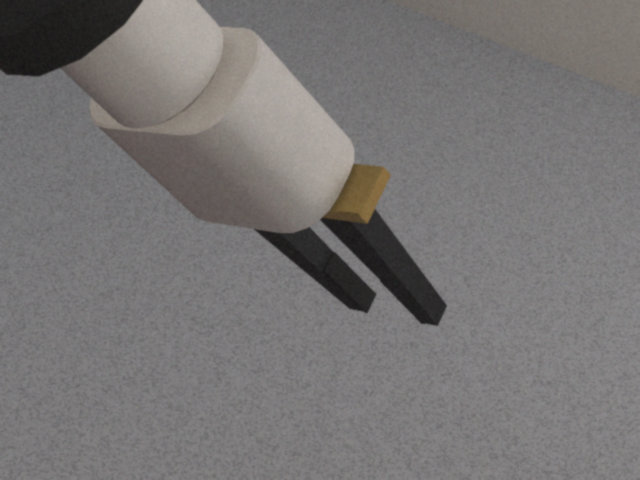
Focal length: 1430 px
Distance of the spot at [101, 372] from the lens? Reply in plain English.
Seen from the camera, the spot at [101, 372] lies at a depth of 2.34 metres.
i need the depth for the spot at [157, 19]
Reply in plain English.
From where the picture was taken, the spot at [157, 19] is about 0.42 metres away.
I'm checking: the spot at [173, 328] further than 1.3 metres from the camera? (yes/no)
Yes
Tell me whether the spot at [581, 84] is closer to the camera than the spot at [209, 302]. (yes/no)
No
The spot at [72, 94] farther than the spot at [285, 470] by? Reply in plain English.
The spot at [72, 94] sits deeper in the scene than the spot at [285, 470], by 1.01 metres.
